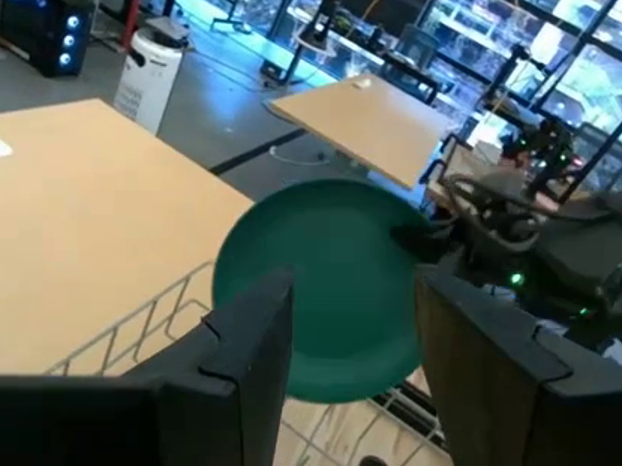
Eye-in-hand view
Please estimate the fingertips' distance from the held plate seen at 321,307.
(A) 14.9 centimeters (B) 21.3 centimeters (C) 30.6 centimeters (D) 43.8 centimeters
D
